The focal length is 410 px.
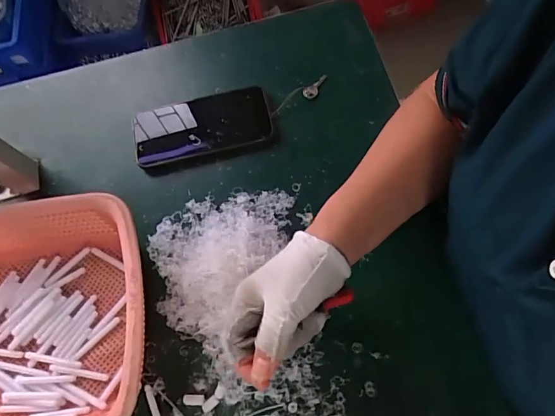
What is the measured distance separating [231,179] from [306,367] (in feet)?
0.714

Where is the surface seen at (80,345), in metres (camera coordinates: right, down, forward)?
(-0.195, 0.136, 0.428)

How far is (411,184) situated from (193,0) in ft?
3.592

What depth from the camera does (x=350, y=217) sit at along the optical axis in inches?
13.61

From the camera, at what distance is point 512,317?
27.0 cm

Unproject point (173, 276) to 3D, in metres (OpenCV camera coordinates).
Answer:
(-0.105, 0.070, 0.432)

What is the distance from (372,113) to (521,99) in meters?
0.233

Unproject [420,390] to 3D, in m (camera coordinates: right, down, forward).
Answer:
(0.131, 0.168, 0.372)

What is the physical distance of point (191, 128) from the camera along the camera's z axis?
0.482 meters

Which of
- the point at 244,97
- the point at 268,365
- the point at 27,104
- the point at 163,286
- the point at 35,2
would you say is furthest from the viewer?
the point at 35,2

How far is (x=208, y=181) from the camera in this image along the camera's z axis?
0.482 metres

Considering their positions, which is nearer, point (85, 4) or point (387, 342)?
point (387, 342)

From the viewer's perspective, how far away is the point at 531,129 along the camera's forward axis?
24.8cm

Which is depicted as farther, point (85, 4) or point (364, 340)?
point (85, 4)

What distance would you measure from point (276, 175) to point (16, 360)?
32.0 cm

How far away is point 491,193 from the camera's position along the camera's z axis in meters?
0.285

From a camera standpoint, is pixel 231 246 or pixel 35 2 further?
pixel 35 2

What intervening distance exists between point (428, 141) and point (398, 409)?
0.829ft

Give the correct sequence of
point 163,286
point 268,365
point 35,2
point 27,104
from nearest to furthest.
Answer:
point 268,365
point 163,286
point 27,104
point 35,2

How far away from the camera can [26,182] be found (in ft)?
1.605

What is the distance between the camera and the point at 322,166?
1.550 ft

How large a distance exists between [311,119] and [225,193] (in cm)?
13.4

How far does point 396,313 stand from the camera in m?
0.396
